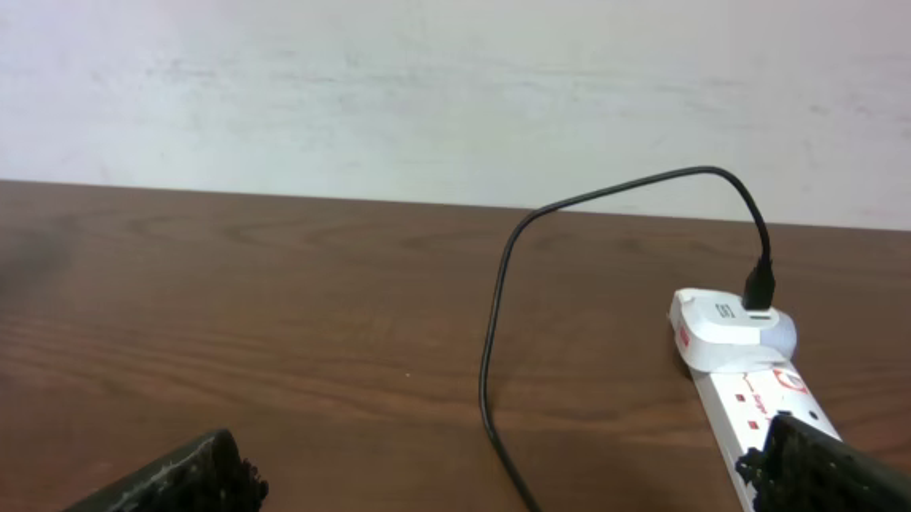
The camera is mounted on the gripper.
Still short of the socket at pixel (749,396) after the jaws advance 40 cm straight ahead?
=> no
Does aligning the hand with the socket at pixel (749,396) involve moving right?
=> yes
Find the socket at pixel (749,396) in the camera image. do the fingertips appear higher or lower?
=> lower
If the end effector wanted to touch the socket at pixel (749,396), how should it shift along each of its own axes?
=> 15.7 cm right, 12.1 cm down, 18.5 cm forward
